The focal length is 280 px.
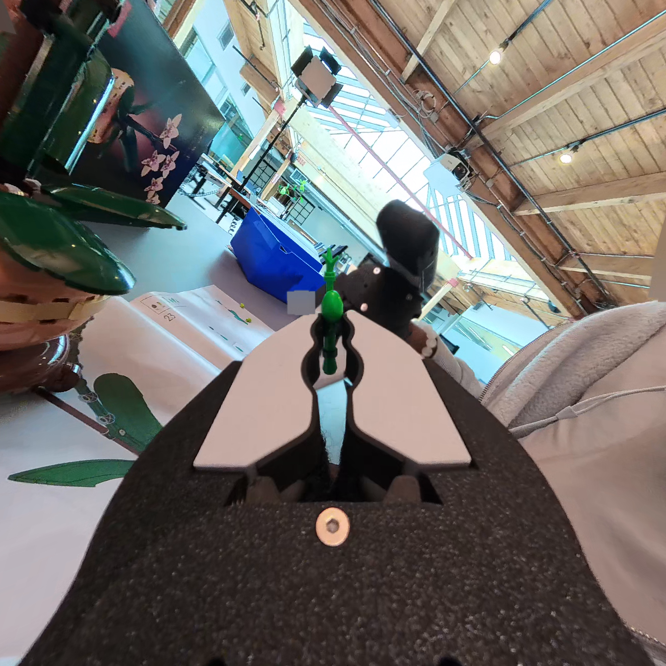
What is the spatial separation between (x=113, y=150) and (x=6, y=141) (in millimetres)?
232

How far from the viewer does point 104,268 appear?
8.9 cm

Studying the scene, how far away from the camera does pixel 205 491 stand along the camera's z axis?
0.194 feet

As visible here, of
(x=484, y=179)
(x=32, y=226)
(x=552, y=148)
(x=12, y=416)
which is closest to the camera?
(x=32, y=226)

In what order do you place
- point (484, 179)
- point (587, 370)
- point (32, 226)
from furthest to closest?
point (484, 179), point (587, 370), point (32, 226)

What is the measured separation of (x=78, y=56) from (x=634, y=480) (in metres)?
0.375

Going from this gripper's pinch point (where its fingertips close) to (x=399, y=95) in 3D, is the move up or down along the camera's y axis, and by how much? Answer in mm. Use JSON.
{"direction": "up", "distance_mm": 3086}

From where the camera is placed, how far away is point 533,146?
10.908 ft

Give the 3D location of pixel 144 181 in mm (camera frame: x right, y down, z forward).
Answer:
(-222, -179, 330)

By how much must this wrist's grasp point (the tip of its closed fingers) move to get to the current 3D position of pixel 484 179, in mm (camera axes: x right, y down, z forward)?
(2187, -2209, 3893)

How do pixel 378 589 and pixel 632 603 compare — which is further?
pixel 632 603

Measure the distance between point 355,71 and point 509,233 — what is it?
3.131m

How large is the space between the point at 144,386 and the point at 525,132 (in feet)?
14.853

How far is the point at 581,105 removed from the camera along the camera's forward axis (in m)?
2.616

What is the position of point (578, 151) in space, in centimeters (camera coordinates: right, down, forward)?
(262.7, -194.4, 299.1)

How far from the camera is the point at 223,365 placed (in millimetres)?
258

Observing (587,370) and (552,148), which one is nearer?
(587,370)

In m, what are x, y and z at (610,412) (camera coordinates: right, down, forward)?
(0.245, 0.070, 0.247)

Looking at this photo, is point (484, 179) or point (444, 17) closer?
point (444, 17)

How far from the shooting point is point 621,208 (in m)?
3.127

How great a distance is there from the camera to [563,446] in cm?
25.4

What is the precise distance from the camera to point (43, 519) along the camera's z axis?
0.100 meters

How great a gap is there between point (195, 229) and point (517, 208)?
490.4 centimetres

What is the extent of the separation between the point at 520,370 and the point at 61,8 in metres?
0.419

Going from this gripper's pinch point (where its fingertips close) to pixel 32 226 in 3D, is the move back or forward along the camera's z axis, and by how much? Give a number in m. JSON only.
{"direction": "back", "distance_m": 0.065}

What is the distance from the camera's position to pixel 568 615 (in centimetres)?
4.0

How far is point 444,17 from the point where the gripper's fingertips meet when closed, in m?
3.937
